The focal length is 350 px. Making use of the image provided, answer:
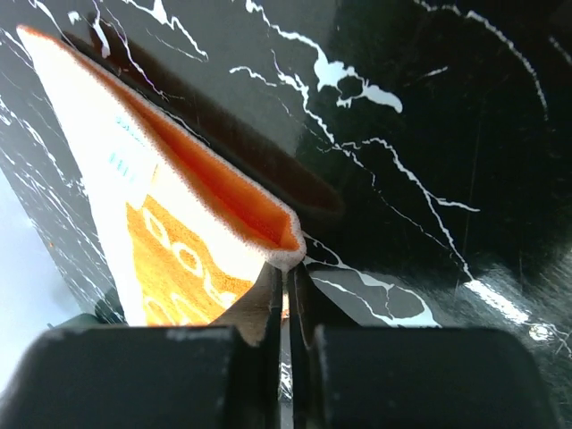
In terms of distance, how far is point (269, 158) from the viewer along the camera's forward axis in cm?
12.5

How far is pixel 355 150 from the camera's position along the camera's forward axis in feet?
0.330

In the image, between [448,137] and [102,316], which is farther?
[102,316]

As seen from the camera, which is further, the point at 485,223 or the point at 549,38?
the point at 485,223

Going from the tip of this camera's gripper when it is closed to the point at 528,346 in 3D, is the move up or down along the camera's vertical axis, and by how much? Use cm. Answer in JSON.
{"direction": "down", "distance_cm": 1.7}

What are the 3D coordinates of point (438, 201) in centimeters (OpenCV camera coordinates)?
(3.9, -0.4, 9.2)

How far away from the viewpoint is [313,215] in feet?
0.418

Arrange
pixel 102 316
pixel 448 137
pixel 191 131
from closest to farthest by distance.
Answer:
pixel 448 137, pixel 191 131, pixel 102 316

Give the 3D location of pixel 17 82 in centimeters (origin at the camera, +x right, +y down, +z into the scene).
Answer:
(-20.2, -10.0, 25.6)

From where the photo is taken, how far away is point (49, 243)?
2.052 ft

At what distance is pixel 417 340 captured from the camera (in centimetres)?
3.3

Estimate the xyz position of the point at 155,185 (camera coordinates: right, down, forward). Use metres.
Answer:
(-0.067, -0.016, 0.173)

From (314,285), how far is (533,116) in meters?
0.069

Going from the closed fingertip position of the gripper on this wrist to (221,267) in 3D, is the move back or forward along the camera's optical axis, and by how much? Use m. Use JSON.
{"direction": "forward", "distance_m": 0.026}

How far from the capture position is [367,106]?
9.1 cm

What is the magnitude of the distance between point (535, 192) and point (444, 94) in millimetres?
30

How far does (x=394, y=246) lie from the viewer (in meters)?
0.111

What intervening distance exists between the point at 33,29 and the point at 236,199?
15.9 cm

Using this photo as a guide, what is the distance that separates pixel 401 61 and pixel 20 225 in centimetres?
73.3

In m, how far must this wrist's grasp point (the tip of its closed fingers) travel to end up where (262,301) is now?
0.056

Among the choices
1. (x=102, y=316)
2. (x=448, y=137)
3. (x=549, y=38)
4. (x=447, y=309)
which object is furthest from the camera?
(x=102, y=316)

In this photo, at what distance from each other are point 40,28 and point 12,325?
0.821m

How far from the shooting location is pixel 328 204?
0.391ft

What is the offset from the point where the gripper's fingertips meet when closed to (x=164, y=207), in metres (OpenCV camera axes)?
(-0.063, -0.025, 0.031)

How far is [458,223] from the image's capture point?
9.2 centimetres

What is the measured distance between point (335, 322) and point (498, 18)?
6.9 cm
